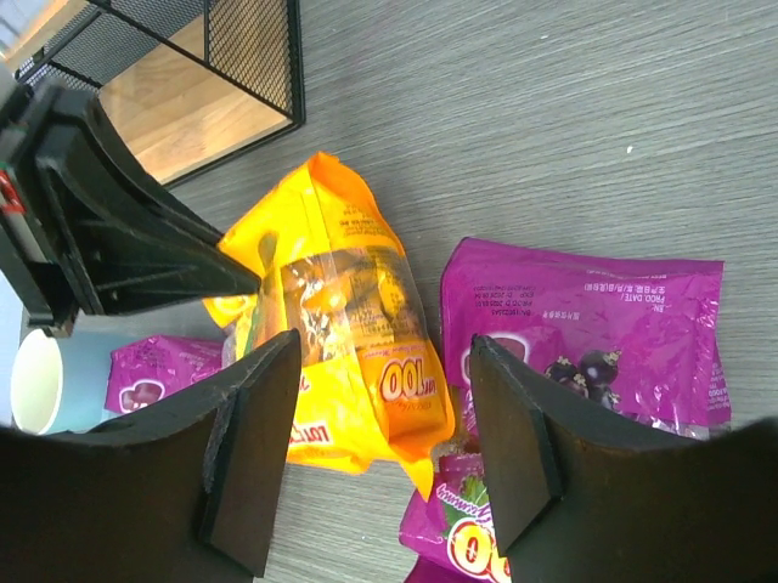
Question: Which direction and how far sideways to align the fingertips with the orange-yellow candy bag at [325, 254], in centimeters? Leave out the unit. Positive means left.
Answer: +2.8

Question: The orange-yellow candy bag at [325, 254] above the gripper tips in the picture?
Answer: yes

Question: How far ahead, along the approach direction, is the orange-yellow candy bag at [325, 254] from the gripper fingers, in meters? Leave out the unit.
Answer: 0.075

